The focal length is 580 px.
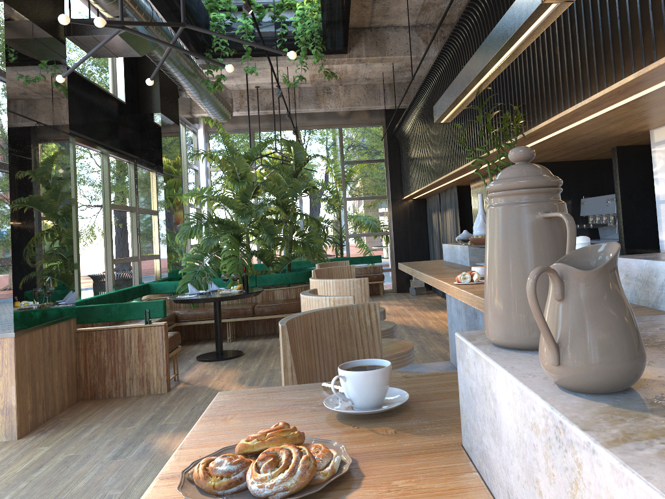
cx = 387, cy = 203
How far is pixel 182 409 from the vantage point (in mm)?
4742

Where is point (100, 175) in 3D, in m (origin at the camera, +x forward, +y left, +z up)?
(7.15, 3.56, 0.34)

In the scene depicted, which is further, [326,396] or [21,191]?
[21,191]

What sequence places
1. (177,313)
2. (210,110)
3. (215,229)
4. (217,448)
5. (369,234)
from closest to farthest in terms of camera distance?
(217,448), (177,313), (215,229), (210,110), (369,234)

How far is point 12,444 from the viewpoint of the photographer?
413cm

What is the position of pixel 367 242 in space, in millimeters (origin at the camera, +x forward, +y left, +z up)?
(12776, 433, -856)

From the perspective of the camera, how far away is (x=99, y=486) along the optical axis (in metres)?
3.29

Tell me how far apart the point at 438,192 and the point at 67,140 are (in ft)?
22.7

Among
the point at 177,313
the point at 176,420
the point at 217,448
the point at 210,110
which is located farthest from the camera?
the point at 210,110

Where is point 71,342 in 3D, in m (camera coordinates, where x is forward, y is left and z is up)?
(5.15, 2.82, -1.24)

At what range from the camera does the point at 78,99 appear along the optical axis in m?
6.30

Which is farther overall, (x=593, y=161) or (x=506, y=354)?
(x=593, y=161)

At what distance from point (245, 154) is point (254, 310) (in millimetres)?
2985

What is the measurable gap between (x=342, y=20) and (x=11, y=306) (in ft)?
15.9

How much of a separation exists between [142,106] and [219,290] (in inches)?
125

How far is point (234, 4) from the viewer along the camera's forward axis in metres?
8.65

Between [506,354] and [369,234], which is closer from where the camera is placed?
[506,354]

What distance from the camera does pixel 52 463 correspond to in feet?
12.1

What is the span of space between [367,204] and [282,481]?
40.0 ft

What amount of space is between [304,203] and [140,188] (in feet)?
15.6

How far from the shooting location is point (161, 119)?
27.4 feet

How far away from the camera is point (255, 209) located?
8.45 m

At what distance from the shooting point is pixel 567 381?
1.52 ft
